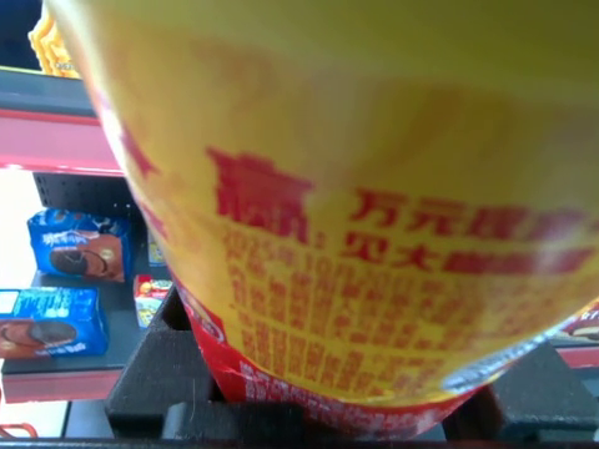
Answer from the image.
1. Does the camera see the spot at (85, 107) at a greater distance than the spot at (6, 316)? Format: JSON
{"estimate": false}
2. How far apart are the spot at (44, 36) and the spot at (75, 252) in real space, point to point? Use inches. No need to be exact. Format: JSON
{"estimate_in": 14}
3. Report the depth value at the spot at (142, 231). Use inches. No need to be exact. Format: JSON
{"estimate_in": 24}
4. What is the distance between the spot at (6, 316) and the spot at (87, 354), measured point to point? Use inches. No need to be exact. Format: JSON
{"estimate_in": 4}
5. Find the real distance, not the image one, between the spot at (79, 294) and the spot at (142, 231). Use inches. No need to be exact. Format: JSON
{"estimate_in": 6}
6. Find the distance between the spot at (44, 36) and the camera. Use inches. No need to be exact. Format: JSON
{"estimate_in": 11}
7. Give the depth of the spot at (79, 294) relative to the camera. Use inches. No need to be exact. Format: JSON
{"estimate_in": 19}
